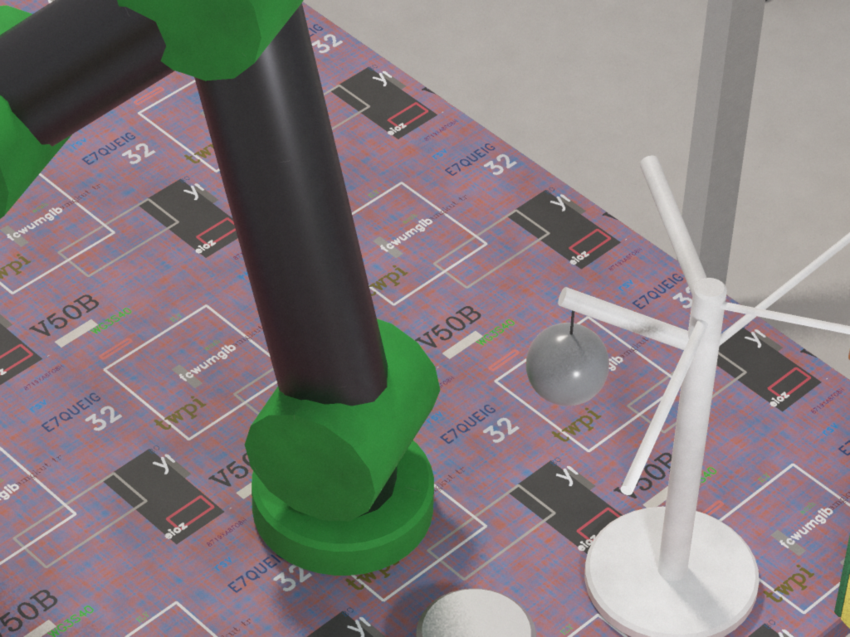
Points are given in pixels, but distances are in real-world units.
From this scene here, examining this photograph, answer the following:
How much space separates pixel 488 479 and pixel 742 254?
5.122ft

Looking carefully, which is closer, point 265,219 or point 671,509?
point 265,219

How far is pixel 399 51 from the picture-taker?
3.933 metres

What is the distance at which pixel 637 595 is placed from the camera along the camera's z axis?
81.26 inches

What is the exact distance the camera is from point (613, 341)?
89.23 inches

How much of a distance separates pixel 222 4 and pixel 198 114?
69.2 centimetres

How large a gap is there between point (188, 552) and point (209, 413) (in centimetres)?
14.1

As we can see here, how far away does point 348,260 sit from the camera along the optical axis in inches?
76.53

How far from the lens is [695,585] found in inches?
81.57

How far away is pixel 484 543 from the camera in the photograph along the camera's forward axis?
211.4 cm

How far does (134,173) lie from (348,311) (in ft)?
1.593

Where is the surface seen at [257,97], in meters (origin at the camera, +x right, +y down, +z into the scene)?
(-0.108, -0.142, 1.833)

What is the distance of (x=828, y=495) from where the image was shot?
2.156 meters

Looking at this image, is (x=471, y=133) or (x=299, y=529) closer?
(x=299, y=529)

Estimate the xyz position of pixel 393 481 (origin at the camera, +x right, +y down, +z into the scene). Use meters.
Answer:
(-0.023, 0.120, 2.091)

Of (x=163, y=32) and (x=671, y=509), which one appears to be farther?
(x=671, y=509)

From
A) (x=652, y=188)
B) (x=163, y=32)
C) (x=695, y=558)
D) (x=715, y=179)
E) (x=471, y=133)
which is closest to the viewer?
(x=163, y=32)

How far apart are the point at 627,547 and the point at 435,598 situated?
148 mm

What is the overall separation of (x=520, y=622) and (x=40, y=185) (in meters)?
0.624

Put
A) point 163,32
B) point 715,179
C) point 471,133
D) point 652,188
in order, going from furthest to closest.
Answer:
point 715,179 > point 471,133 > point 652,188 > point 163,32

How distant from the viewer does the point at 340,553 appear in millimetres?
2066

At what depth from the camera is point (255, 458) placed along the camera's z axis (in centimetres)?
204.5

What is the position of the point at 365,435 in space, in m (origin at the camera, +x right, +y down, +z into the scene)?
(-0.042, 0.083, 2.001)
